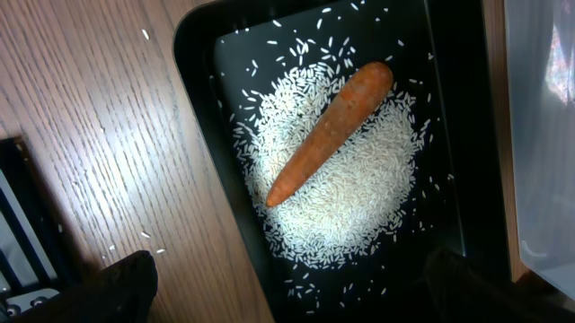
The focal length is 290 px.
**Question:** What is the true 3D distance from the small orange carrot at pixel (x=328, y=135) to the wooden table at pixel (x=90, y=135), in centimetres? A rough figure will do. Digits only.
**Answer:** 17

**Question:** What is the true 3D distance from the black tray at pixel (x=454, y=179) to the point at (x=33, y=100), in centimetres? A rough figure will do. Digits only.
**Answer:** 32

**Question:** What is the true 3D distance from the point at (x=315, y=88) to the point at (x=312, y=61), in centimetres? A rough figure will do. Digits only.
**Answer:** 2

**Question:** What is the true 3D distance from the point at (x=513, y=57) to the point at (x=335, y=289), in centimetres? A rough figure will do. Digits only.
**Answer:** 24

